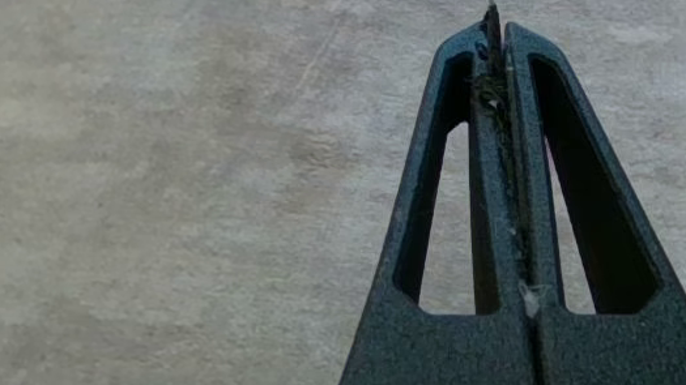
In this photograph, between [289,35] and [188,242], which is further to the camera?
[289,35]

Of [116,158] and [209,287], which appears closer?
[209,287]

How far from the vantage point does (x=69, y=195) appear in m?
0.927

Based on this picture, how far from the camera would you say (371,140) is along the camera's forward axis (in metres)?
0.916

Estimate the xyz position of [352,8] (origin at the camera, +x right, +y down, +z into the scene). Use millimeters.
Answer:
(12, -224, 1025)

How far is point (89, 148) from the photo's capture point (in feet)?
3.142

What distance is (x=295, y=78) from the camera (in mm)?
976

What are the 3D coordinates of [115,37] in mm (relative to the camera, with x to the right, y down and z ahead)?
(-271, -188, 1039)

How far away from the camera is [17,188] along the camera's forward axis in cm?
93.9

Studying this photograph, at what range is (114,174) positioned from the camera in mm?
934

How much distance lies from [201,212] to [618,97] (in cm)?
46.3

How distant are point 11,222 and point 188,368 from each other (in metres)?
0.264

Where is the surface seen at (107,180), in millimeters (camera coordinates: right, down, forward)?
(-246, -14, 931)

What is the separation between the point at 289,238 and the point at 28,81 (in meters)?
0.389

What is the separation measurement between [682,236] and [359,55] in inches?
16.14

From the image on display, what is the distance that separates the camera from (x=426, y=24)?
980mm

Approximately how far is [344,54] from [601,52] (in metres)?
0.298

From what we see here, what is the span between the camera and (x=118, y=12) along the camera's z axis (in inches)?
41.85

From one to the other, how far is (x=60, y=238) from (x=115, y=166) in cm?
9.4

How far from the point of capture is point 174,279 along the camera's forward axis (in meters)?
0.858
